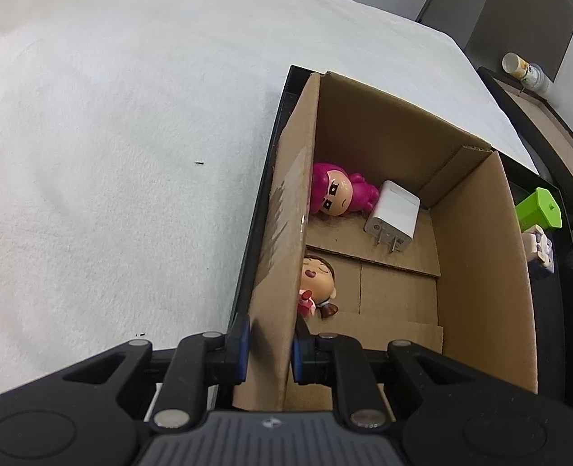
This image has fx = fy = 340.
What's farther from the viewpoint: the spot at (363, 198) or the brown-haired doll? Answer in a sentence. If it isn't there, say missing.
The spot at (363, 198) lies farther out.
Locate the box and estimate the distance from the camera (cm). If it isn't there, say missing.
(482, 254), 21.9 cm
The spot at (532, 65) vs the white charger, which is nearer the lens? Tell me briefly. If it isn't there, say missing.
the white charger
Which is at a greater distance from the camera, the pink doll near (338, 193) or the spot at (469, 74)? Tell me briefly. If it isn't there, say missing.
the spot at (469, 74)
